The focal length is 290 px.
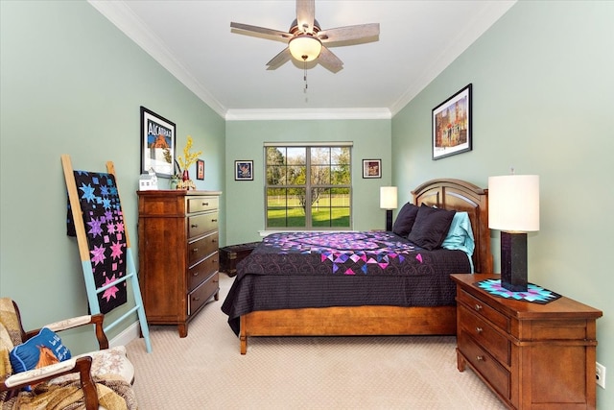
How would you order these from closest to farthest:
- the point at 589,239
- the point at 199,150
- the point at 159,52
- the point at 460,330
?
the point at 589,239
the point at 460,330
the point at 159,52
the point at 199,150

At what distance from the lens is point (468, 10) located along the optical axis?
2467 mm

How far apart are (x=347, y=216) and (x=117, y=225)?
3.95 metres

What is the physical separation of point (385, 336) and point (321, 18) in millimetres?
2910

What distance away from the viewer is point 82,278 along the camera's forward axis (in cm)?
213

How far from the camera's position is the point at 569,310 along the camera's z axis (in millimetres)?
1474

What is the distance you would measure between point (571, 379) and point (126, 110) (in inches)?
141

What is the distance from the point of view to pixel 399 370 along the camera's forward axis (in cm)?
215

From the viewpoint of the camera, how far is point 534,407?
1480mm

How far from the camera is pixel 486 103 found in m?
2.59

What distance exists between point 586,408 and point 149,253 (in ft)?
10.4

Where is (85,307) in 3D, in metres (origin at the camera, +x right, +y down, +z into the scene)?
(-1.65, 0.77, 2.17)

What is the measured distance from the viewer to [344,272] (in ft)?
7.91

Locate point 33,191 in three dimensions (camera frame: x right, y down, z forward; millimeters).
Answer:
(-1625, -80, 1726)

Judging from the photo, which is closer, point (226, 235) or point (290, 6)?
point (290, 6)

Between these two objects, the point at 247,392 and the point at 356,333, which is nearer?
the point at 247,392

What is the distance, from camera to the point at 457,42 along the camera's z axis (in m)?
2.95

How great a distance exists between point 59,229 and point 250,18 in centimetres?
224

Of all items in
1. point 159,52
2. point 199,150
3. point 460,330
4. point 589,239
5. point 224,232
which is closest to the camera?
point 589,239

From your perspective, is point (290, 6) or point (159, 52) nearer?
point (290, 6)

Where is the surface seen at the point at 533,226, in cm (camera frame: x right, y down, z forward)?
(131, 12, 168)

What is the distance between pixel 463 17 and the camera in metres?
2.57

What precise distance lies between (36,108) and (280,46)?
2.18 meters
